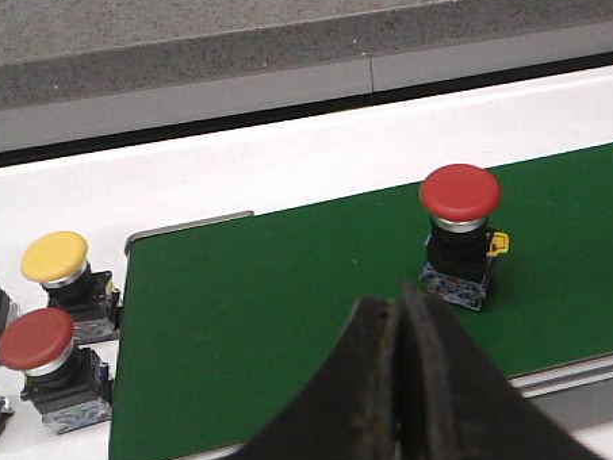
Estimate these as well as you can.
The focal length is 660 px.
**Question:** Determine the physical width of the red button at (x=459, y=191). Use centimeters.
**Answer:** About 3.7cm.

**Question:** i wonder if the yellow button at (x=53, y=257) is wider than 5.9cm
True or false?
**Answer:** False.

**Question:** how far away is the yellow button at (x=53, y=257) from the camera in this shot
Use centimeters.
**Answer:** About 39.4cm.

